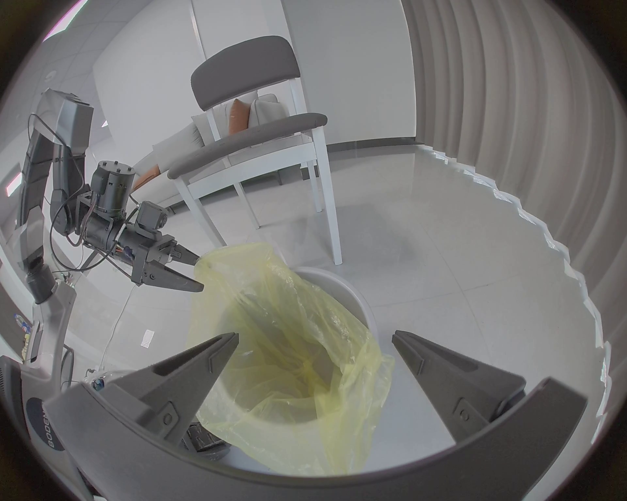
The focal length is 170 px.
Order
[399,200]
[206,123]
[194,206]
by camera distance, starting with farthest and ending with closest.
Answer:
[206,123], [399,200], [194,206]

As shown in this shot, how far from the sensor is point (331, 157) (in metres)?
1.57

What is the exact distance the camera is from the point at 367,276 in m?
0.52

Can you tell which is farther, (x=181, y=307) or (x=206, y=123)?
(x=206, y=123)

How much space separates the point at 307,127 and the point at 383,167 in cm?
111.1

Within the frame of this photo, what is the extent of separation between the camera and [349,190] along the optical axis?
3.185 feet

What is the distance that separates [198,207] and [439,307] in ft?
2.28

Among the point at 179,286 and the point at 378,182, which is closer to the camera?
the point at 179,286

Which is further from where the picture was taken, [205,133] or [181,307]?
[205,133]

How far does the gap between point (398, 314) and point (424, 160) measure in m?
1.41

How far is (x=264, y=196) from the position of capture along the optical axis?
3.908ft

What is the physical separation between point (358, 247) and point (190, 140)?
1970 mm

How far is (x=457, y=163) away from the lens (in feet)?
3.49

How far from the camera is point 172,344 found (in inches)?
17.70

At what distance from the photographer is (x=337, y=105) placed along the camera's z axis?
135.9 cm

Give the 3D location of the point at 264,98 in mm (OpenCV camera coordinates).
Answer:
(-438, -1358, 1147)

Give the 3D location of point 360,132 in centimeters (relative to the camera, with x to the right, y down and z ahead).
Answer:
(50.5, -127.8, 154.5)

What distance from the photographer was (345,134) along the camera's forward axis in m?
1.57

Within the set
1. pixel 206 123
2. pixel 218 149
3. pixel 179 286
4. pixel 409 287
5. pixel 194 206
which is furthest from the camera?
pixel 206 123

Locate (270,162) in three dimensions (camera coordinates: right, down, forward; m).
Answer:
(-0.094, -0.191, 0.333)

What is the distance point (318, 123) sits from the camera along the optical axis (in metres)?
0.29

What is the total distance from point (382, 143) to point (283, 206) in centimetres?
147.4

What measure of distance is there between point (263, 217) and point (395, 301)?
32.23 inches
